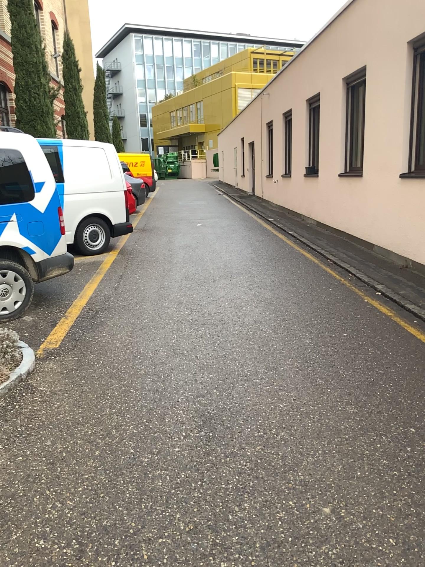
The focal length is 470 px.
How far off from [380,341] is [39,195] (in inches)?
144

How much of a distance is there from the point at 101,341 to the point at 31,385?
0.87 metres

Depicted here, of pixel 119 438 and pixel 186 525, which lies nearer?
pixel 186 525

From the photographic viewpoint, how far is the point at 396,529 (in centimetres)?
201

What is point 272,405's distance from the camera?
9.89 ft

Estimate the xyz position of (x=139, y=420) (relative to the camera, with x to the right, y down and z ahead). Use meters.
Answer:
(-0.44, 0.87, 2.85)

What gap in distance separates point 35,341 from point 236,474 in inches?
95.3

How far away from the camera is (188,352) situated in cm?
383

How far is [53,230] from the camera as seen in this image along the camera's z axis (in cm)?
497

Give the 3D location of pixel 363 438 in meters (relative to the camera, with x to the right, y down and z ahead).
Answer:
(0.85, 0.91, 2.65)

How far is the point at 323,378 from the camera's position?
3.37 m

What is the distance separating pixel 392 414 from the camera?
2.89m

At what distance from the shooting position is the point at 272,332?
4285mm

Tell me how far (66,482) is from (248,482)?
0.89 meters

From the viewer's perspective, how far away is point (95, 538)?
1.97 meters

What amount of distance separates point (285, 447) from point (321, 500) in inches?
16.7

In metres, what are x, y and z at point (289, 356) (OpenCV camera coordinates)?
(0.63, 0.63, 3.76)

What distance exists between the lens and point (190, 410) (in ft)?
9.76

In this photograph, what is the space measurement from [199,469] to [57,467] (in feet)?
2.40
